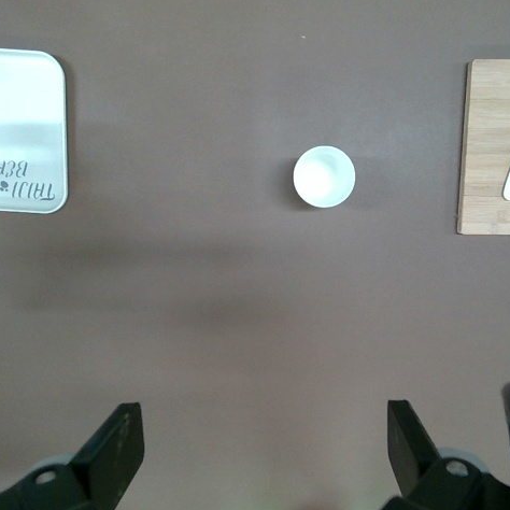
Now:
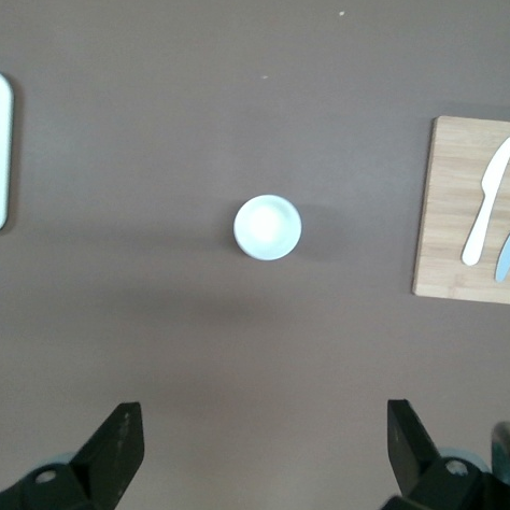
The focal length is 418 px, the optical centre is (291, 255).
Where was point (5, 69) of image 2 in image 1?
[56, 50]
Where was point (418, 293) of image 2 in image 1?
[463, 232]
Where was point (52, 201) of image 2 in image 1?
[109, 174]
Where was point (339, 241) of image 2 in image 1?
[385, 189]
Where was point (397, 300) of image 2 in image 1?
[444, 241]
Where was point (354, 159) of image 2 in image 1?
[394, 109]
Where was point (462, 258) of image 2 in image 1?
[503, 195]
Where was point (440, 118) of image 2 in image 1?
[475, 62]
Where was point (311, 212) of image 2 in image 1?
[357, 163]
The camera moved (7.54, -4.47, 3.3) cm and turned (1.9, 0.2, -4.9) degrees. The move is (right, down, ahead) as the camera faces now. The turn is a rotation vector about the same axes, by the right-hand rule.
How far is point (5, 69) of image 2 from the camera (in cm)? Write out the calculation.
Match in image 1: (56, 50)
Lens distortion: small
Corrected for the turn = (56, 50) rotated by (-1.9, -0.2, 4.9) degrees = (75, 48)
Parallax in x = 75 − 5 = 70 px
Pixels from centre = 75 − 291 = -216 px
Depth = (focal length × move right − pixels from centre × move ahead) / parallax = (418 × 7.54 − (-216) × 3.3) / 70 = (3151.72 − (-712.8)) / 70 = 3864.52 / 70 = 55.2 cm
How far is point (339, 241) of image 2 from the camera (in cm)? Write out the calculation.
Match in image 1: (385, 189)
Lens distortion: small
Corrected for the turn = (385, 189) rotated by (-1.9, -0.2, 4.9) degrees = (388, 211)
Parallax in x = 388 − 339 = 49 px
Pixels from centre = 388 − 291 = 97 px
Depth = (focal length × move right − pixels from centre × move ahead) / parallax = (418 × 7.54 − 97 × 3.3) / 49 = (3151.72 − 320.1) / 49 = 2831.62 / 49 = 57.8 cm
